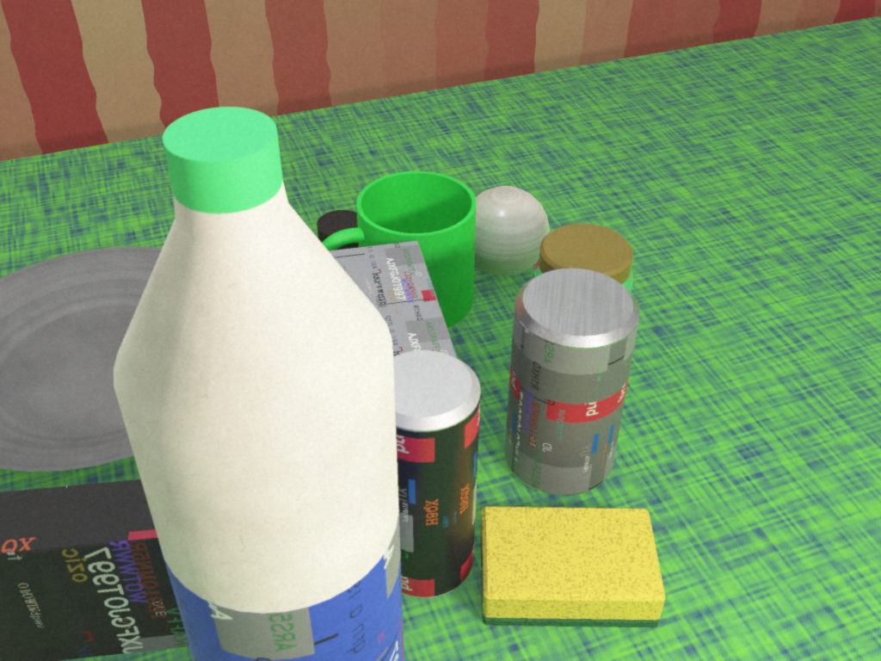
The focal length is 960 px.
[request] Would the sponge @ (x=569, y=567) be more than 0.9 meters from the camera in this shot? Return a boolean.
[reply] False
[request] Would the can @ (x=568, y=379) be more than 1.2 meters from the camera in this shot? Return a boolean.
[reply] False
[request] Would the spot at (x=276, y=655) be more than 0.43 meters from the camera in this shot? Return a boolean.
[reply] False
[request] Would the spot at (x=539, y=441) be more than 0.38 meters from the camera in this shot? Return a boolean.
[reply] True
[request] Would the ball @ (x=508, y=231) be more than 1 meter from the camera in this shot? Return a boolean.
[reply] False
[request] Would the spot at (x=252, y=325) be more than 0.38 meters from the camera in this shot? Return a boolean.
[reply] False
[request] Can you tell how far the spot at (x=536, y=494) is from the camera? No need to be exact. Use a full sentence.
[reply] The distance from the camera to the spot at (x=536, y=494) is 0.56 meters.
